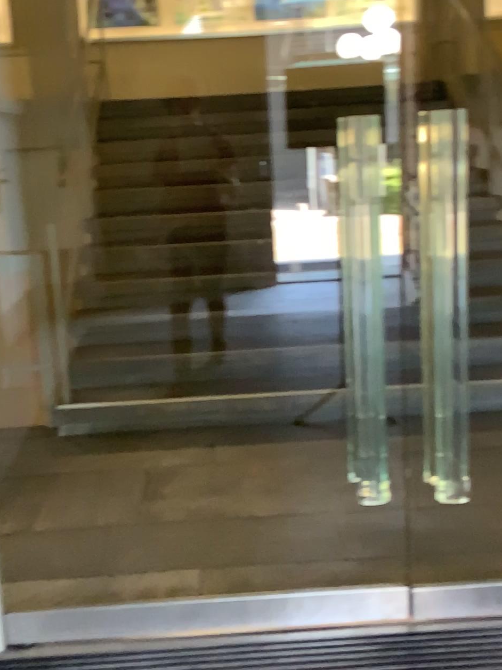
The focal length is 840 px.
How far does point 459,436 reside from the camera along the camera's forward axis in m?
4.11

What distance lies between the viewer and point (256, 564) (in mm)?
2994

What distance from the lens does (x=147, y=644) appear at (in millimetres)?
2585

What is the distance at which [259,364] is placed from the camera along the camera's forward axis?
4.67m

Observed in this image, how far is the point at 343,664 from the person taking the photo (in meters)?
2.50

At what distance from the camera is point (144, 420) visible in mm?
4330

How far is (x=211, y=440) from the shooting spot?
4242 mm

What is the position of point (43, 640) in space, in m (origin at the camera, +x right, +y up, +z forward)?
(-0.62, -0.90, 2.57)

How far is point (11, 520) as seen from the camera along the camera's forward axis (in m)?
3.41

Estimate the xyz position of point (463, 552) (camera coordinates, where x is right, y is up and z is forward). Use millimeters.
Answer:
(745, -758, 3034)

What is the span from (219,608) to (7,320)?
7.54ft

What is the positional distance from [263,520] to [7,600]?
1.05 meters

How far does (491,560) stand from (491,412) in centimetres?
152

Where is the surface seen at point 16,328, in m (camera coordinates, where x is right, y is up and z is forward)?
(-1.24, 0.04, 4.42)

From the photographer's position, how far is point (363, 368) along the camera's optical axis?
253cm
